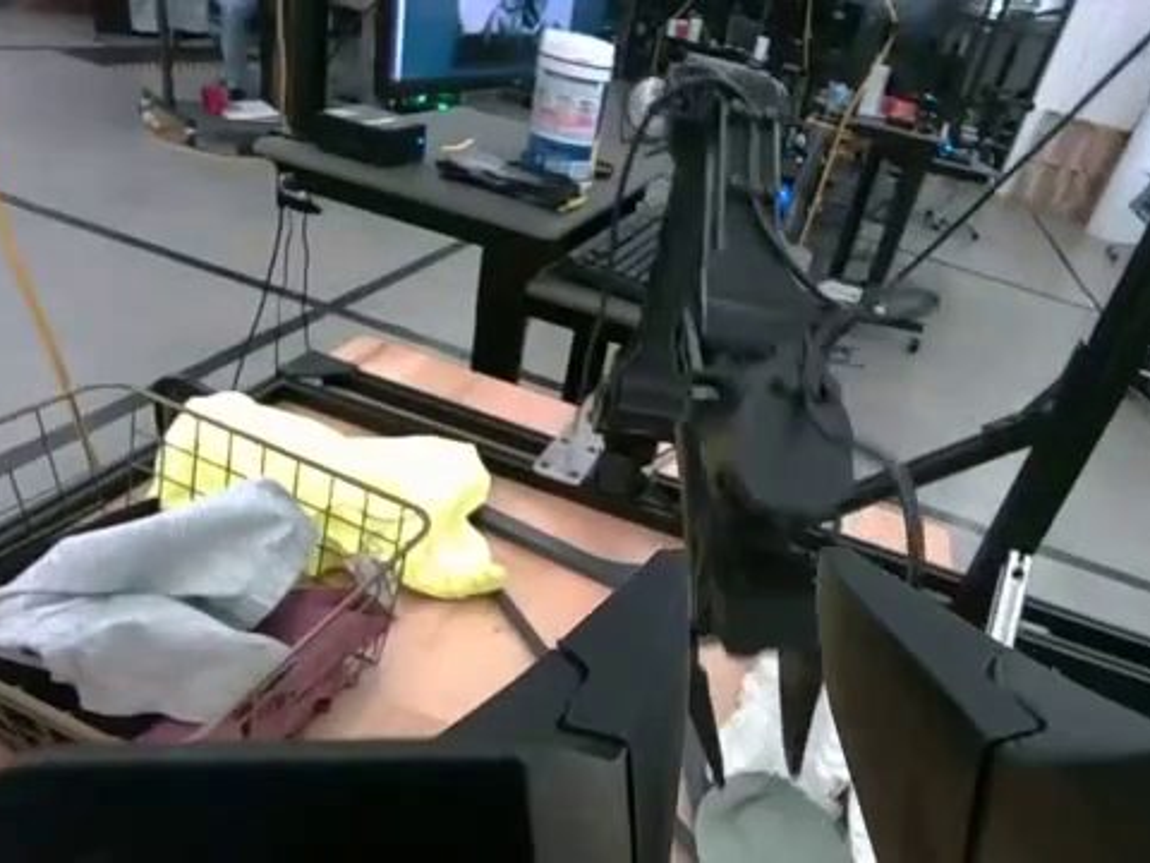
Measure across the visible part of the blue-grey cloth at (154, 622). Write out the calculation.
True size ≈ 11.8 cm
Endpoints: (124, 525), (184, 720)
Apparent size = √((184 − 124)² + (720 − 525)²) = 204 px
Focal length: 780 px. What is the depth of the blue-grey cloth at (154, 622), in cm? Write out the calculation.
Distance from the camera = focal length × true size ÷ apparent size = 780 × 11.8 ÷ 204 = 45.1 cm
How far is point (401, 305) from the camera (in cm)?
309.5
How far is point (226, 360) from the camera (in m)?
2.438
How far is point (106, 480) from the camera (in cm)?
60.7
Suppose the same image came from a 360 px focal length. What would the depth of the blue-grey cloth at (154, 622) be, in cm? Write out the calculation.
Distance from the camera = focal length × true size ÷ apparent size = 360 × 11.8 ÷ 204 = 20.8 cm
